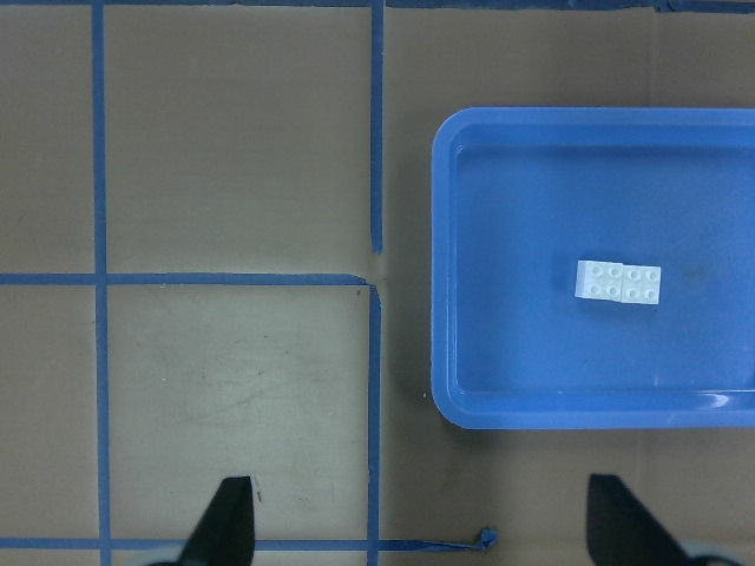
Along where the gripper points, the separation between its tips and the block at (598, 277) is 307mm.
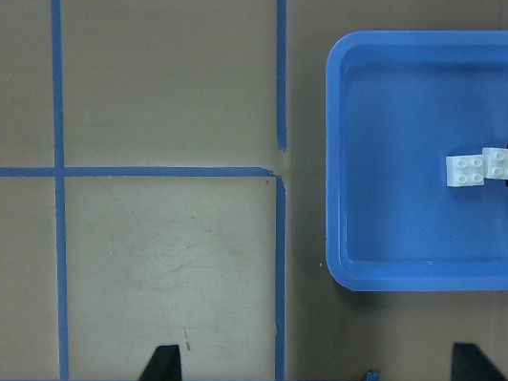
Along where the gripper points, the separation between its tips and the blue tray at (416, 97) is 334mm.
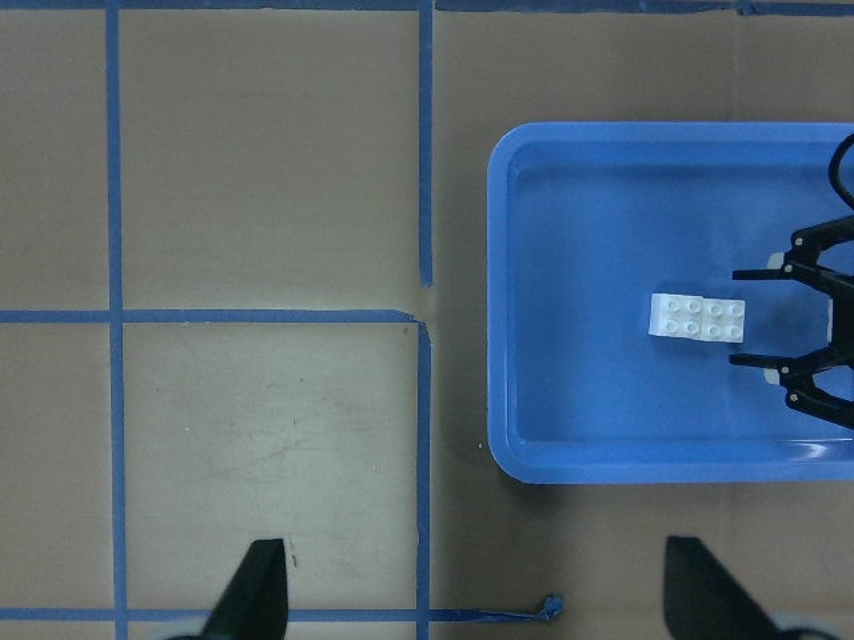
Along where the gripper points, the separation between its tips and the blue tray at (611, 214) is 336mm.
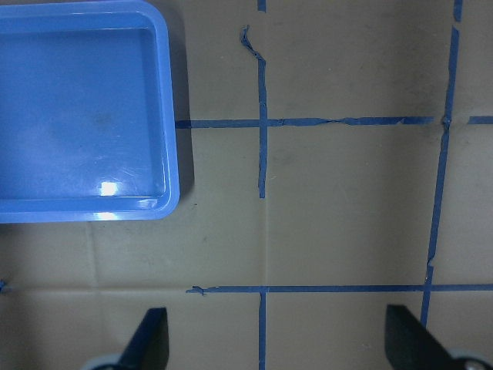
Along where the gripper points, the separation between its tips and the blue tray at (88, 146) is 325mm.
